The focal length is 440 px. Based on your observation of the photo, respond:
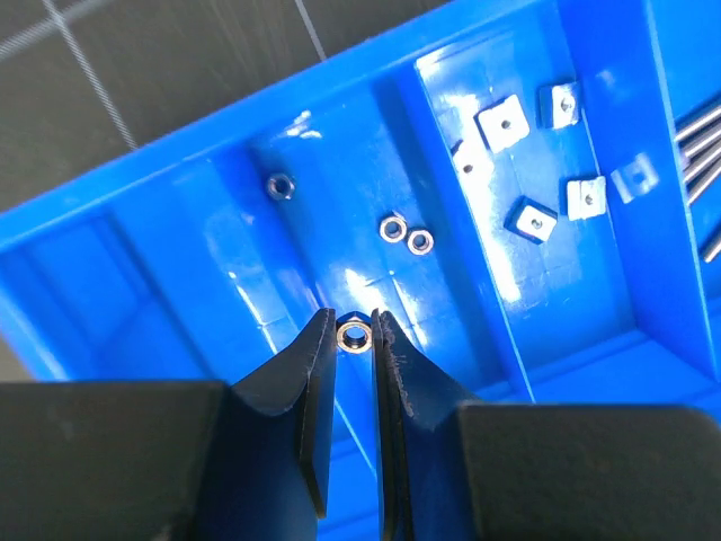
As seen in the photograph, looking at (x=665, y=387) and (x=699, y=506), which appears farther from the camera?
(x=665, y=387)

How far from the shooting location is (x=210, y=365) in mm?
252

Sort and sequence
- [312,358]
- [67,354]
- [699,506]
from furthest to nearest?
[67,354] → [312,358] → [699,506]

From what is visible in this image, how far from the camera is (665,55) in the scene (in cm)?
20.8

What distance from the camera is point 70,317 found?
176 millimetres

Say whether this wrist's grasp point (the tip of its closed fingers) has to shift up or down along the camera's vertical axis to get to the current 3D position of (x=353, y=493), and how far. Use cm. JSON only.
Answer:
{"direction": "down", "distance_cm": 9.8}

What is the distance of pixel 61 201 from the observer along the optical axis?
142 millimetres

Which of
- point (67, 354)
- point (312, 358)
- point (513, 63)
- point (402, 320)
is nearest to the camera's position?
point (312, 358)

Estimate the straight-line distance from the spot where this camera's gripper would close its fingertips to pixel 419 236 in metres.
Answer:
0.10

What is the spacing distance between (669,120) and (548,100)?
0.181ft

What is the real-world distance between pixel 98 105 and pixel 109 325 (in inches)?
4.23

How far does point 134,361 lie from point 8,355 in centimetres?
11.2

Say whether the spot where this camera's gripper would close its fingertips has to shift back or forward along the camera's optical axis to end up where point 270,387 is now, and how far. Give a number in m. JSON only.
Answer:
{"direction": "back", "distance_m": 0.068}

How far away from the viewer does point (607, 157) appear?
0.697 feet

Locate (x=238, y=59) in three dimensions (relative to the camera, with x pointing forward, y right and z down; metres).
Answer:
(0.209, -0.059, -0.100)

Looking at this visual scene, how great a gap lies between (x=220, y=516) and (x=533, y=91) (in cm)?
22.6

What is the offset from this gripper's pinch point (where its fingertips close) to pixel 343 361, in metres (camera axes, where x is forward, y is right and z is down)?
(0.095, -0.008, 0.033)

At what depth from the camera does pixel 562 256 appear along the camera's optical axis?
0.779 feet

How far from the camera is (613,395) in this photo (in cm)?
22.5

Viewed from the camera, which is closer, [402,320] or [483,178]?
[483,178]

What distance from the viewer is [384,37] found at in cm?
13.1

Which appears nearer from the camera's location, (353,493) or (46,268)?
(46,268)

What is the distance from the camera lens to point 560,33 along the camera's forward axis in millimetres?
204

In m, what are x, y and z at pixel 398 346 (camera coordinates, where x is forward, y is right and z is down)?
(0.107, 0.009, 0.019)

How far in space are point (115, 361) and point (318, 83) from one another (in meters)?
0.15

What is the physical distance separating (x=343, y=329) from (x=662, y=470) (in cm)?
11.2

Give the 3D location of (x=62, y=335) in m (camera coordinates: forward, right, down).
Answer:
(0.169, -0.116, 0.025)
